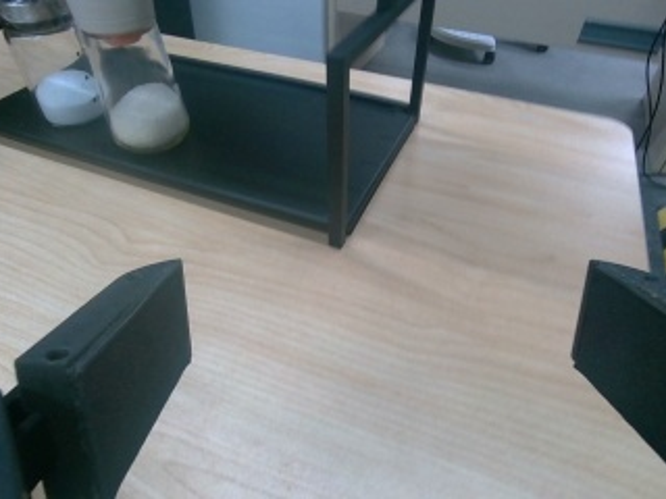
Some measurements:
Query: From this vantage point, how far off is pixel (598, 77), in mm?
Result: 2180 mm
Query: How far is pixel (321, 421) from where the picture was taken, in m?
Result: 0.262 m
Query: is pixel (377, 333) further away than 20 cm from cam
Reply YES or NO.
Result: YES
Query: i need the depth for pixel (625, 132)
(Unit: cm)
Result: 53.1 cm
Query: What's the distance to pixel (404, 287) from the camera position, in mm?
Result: 340 mm
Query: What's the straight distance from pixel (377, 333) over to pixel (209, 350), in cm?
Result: 11.2 cm
